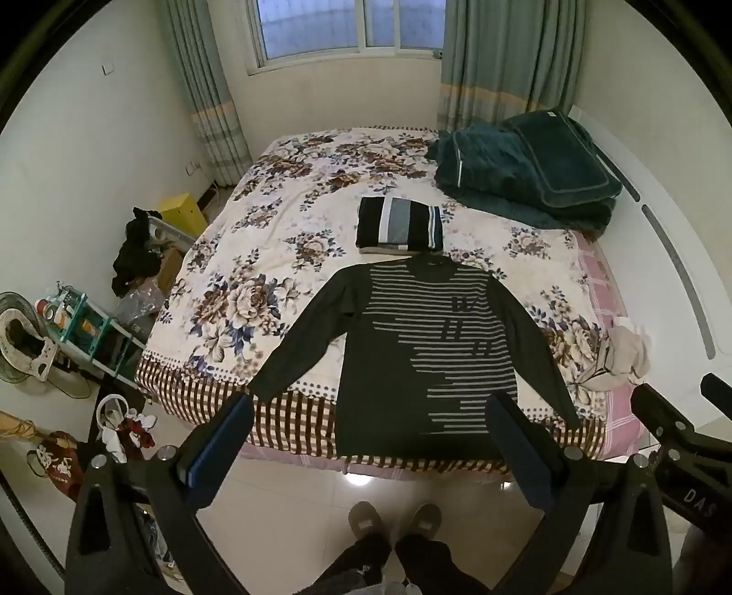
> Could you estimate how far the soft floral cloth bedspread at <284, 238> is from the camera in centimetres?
99.1
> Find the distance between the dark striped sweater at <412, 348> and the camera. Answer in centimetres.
75.5
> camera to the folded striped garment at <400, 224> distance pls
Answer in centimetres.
88.2
